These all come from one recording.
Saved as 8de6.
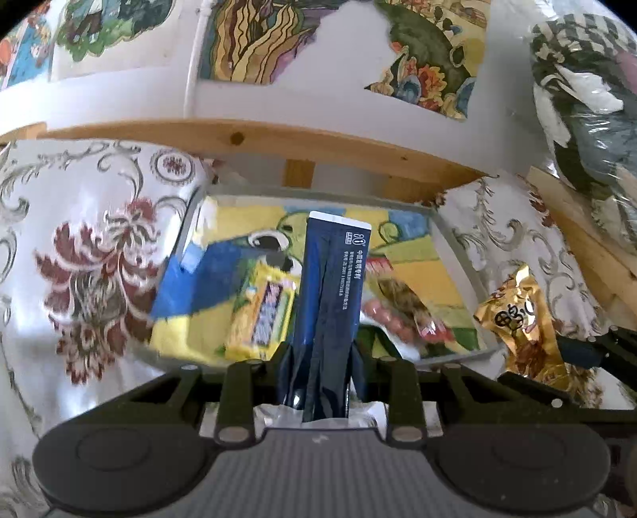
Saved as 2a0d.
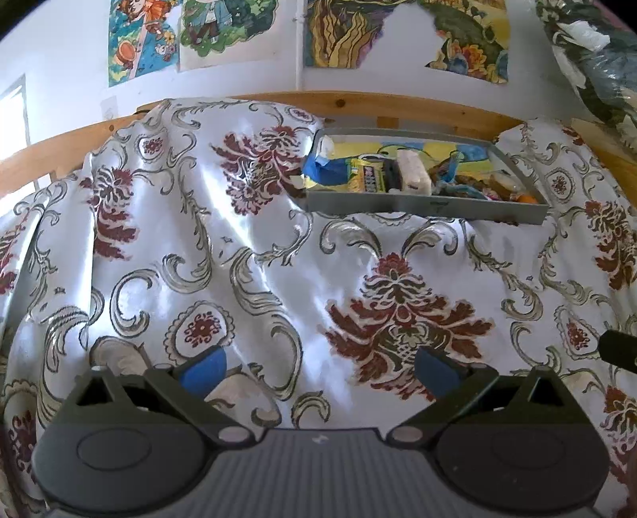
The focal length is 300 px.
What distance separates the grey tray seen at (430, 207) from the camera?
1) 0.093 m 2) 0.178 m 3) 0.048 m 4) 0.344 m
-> 4)
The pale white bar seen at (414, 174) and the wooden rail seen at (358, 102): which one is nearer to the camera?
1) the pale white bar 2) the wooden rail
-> 1)
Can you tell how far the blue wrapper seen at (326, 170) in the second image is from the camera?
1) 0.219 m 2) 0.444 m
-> 2)
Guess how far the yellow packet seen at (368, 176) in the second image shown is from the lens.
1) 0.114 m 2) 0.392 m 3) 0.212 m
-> 2)
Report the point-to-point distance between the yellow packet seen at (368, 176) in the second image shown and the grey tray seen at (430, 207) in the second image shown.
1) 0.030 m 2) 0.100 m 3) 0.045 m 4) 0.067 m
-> 2)
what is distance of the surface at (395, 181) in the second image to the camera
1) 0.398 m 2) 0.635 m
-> 1)
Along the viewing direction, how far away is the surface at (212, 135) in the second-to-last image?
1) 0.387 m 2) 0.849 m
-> 1)
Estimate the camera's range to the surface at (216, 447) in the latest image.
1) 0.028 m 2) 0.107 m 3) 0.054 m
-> 3)
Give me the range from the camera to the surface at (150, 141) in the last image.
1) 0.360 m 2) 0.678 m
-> 1)
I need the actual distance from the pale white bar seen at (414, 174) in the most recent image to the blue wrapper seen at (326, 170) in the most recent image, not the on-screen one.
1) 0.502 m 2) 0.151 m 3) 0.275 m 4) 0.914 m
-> 2)
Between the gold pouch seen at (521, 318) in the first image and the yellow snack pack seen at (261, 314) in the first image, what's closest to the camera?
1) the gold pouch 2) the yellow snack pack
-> 1)
